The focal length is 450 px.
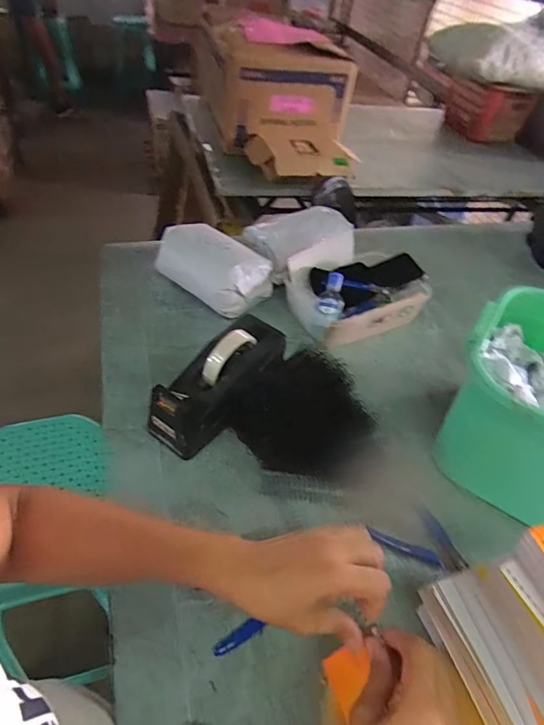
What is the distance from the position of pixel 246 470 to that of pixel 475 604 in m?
0.290

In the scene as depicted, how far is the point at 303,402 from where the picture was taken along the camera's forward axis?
2.020ft

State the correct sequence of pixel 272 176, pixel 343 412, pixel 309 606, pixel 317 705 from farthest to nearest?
pixel 272 176 → pixel 343 412 → pixel 317 705 → pixel 309 606

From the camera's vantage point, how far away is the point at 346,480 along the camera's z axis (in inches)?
22.35

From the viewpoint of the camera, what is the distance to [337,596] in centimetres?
30.9

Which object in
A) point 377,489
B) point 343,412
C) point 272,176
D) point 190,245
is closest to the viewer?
point 377,489

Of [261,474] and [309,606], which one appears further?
[261,474]

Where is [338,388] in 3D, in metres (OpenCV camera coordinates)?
(0.095, 0.038, 0.642)

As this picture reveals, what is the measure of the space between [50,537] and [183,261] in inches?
22.39

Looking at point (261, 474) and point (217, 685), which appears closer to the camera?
point (217, 685)

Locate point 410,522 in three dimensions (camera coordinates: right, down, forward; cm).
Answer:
(16.9, 19.4, 54.2)

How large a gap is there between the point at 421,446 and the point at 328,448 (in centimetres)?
14.0

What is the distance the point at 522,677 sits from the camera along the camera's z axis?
34.3 centimetres

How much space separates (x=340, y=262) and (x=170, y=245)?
12.62 inches

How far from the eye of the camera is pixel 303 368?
640 mm

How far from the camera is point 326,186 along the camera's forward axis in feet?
4.853

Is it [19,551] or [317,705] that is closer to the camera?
[19,551]

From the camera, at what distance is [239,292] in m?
0.745

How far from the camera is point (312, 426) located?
60.4 cm

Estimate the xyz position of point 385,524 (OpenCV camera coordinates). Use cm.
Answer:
(13.6, 19.5, 53.7)

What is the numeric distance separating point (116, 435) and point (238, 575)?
34.5cm

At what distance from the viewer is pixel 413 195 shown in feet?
5.631

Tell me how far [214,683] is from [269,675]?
0.169ft
